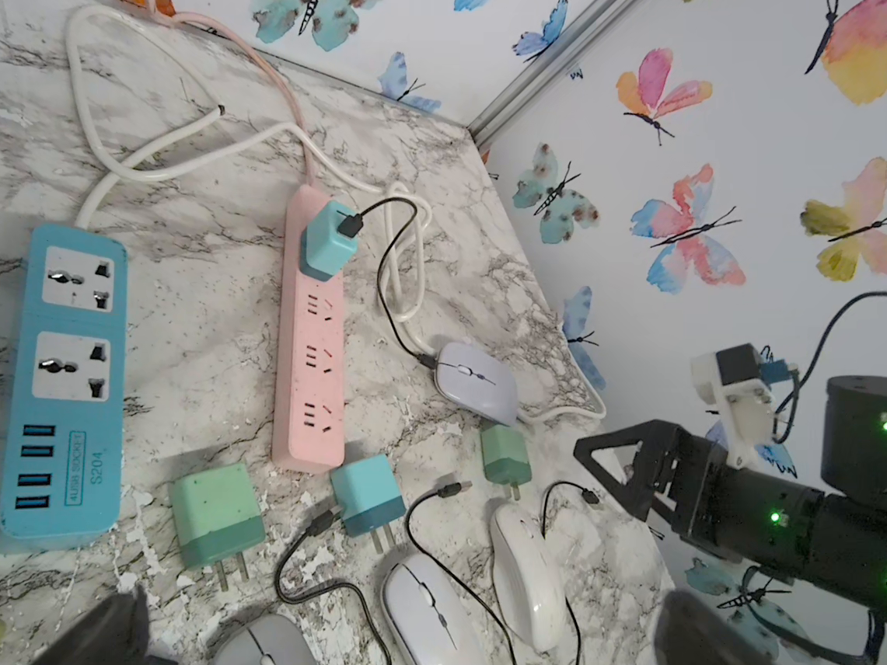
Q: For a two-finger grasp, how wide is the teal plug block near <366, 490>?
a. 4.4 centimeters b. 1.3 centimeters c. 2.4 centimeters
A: a. 4.4 centimeters
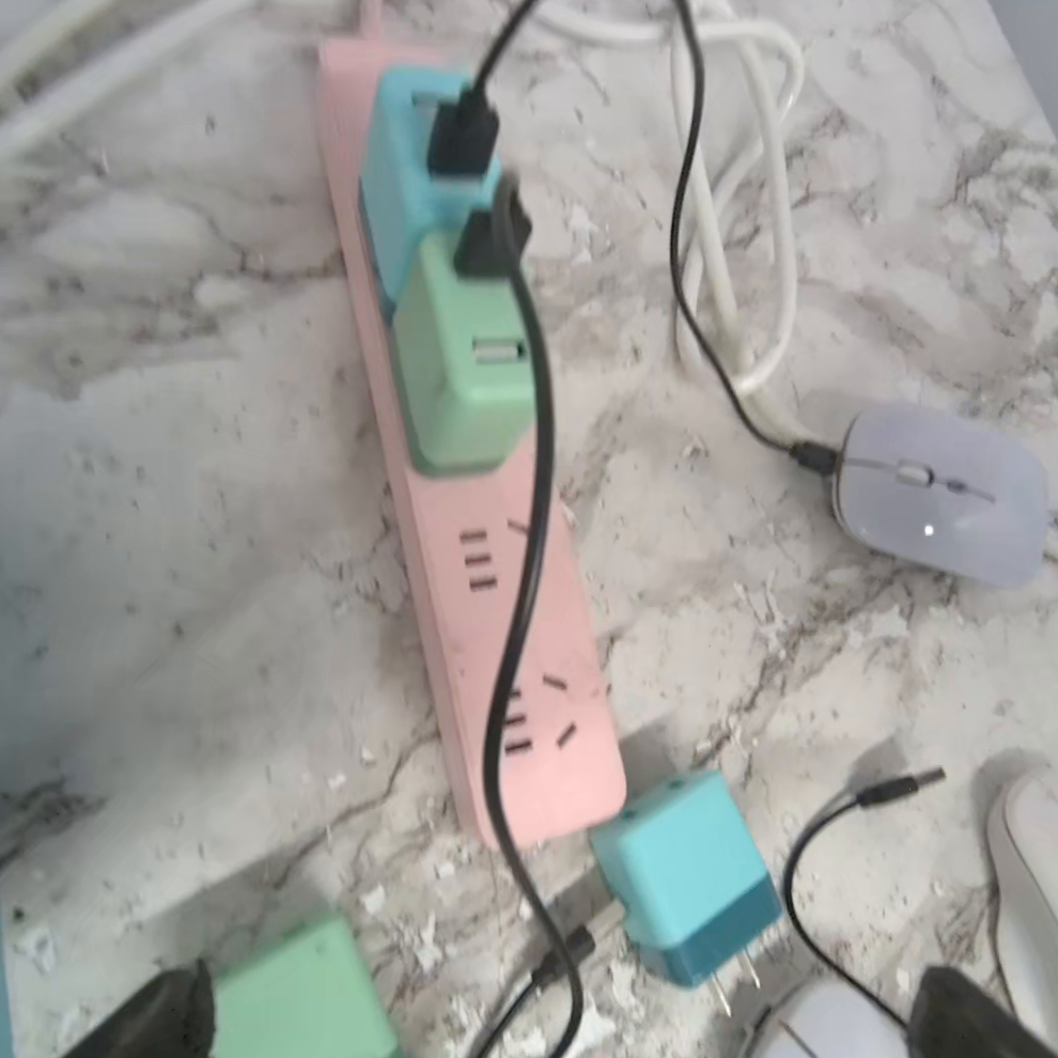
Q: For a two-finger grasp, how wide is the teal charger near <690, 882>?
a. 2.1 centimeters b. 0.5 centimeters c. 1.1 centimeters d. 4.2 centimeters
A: d. 4.2 centimeters
